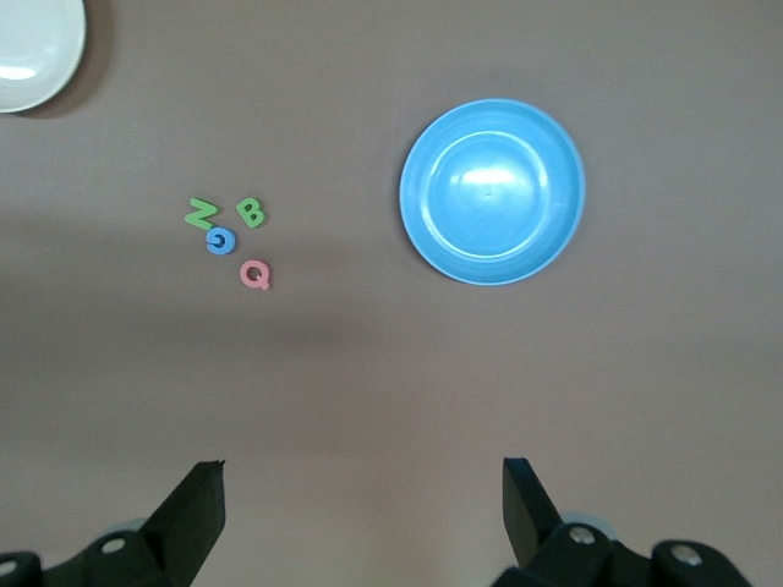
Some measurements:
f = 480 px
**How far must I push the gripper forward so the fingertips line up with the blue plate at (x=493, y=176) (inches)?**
14.8in

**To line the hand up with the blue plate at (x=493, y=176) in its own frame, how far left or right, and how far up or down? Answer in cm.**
Right: 12.4cm; up: 14.8cm

